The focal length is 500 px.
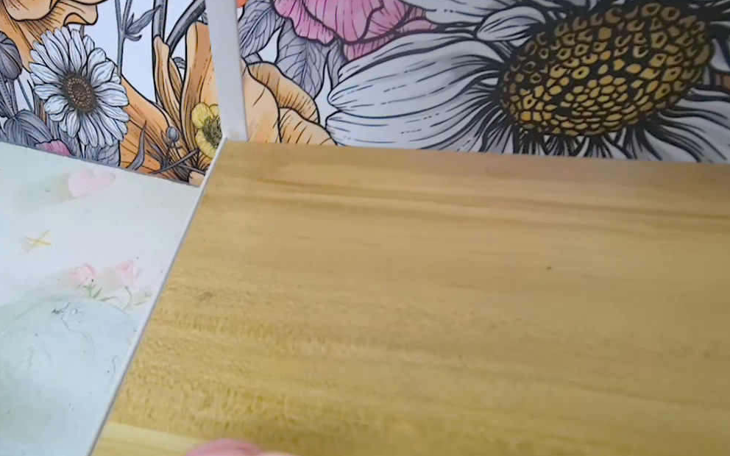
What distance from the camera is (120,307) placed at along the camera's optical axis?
34.6 centimetres

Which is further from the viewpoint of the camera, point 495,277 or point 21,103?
point 21,103

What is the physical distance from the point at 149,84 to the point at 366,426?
16.99 inches

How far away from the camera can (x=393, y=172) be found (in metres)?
0.210

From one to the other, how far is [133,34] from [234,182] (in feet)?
1.060

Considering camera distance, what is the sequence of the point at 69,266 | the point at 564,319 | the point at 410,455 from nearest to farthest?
1. the point at 410,455
2. the point at 564,319
3. the point at 69,266

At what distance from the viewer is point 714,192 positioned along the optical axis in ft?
0.702

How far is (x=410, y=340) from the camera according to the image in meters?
0.146

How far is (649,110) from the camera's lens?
1.262 feet

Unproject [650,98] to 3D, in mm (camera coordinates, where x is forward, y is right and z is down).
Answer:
(381, 165, -70)

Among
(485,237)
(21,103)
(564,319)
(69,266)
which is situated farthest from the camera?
(21,103)

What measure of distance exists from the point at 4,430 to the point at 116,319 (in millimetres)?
106

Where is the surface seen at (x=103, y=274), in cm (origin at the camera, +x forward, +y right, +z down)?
(36.8, -21.4, 3.4)

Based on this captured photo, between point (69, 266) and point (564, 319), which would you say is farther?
point (69, 266)

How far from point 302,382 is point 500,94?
1.020 ft

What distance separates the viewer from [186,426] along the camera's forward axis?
11.5cm

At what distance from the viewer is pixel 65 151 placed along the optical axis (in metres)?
0.534

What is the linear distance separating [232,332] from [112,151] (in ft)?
1.508

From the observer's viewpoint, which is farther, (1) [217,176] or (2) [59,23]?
(2) [59,23]

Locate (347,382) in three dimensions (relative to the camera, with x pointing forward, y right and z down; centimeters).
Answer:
(13.3, -0.5, 3.9)

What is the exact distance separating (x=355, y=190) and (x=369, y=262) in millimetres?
38

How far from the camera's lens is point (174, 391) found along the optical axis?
122mm

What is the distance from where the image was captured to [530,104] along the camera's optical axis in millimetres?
398
